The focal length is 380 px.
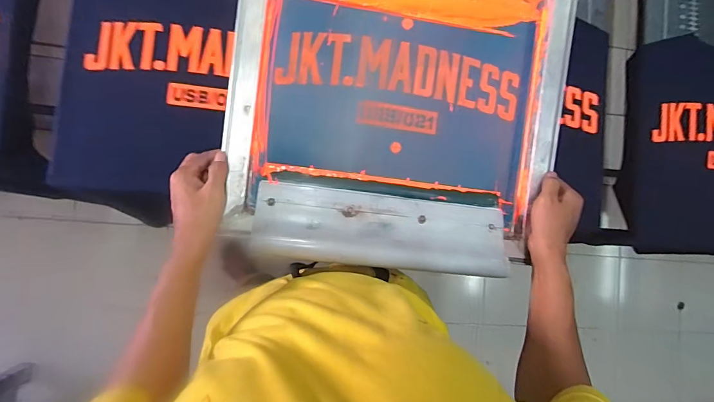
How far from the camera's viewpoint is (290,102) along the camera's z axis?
0.529 m

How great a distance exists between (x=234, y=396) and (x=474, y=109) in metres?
0.477

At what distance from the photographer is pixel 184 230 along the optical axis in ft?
1.434

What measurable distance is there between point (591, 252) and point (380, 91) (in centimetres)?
158.2

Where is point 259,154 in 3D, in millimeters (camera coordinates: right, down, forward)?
(-134, -63, 519)

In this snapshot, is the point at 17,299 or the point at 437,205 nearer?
the point at 437,205

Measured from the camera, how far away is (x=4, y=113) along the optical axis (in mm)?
533

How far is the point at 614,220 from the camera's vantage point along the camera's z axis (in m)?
0.716

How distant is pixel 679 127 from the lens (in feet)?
2.254

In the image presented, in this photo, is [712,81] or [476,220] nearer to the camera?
[476,220]

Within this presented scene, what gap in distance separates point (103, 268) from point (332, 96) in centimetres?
130.6

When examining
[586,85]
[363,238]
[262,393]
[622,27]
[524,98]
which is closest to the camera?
[262,393]

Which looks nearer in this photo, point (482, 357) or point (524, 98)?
point (524, 98)

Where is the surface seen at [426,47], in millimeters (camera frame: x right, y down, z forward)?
(101, -221, 546)

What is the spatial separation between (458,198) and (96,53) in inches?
22.58

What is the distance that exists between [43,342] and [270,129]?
4.431 feet

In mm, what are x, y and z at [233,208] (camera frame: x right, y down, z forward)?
(-162, 10, 494)

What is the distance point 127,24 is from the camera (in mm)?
565

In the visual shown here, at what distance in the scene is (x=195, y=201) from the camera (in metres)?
0.442

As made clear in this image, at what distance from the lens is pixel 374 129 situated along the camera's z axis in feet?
1.778

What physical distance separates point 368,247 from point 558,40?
404 mm

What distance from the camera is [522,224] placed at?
1.828 feet

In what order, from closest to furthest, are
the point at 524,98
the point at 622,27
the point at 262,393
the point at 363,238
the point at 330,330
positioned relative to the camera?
the point at 262,393 → the point at 330,330 → the point at 363,238 → the point at 524,98 → the point at 622,27
